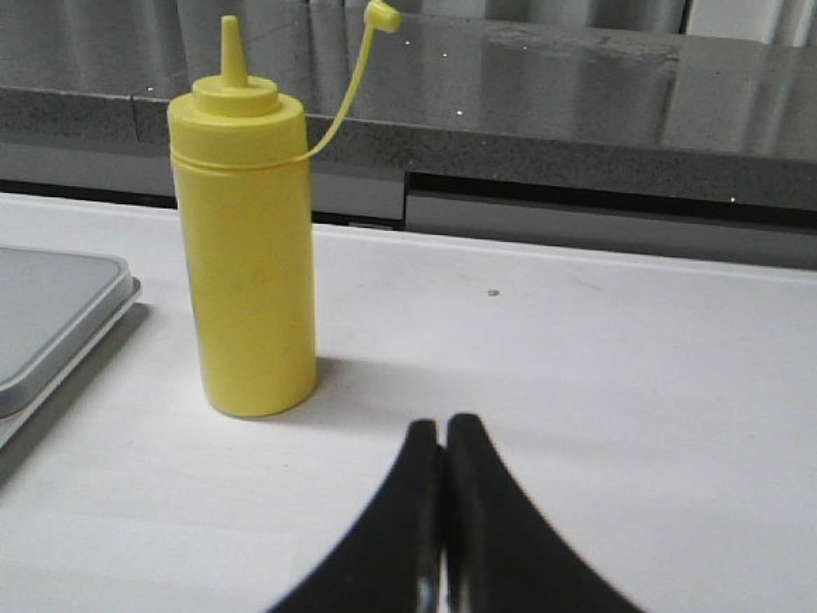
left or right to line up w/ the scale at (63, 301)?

Left

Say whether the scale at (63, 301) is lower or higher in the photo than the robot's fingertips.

Higher

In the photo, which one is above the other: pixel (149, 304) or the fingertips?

Pixel (149, 304)

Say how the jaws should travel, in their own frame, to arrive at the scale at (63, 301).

22.1 cm left; 7.8 cm down; 26.6 cm forward

